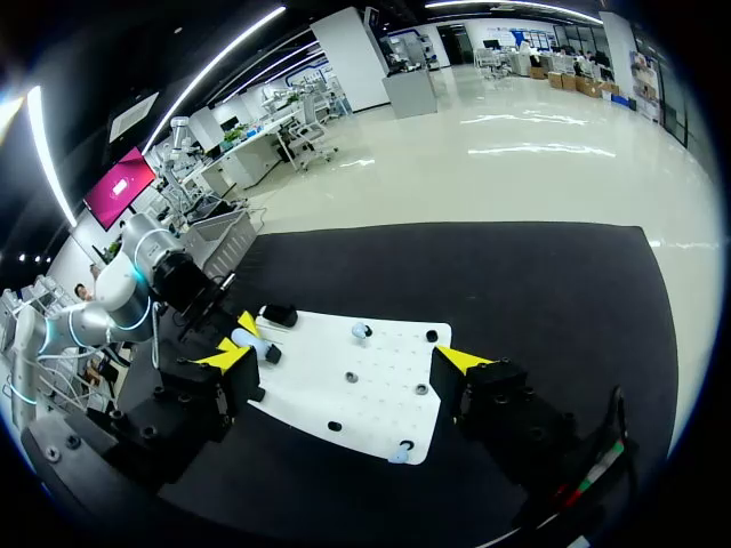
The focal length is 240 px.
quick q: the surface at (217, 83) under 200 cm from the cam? no
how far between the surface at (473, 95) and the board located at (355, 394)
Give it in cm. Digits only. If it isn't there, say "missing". 500.3
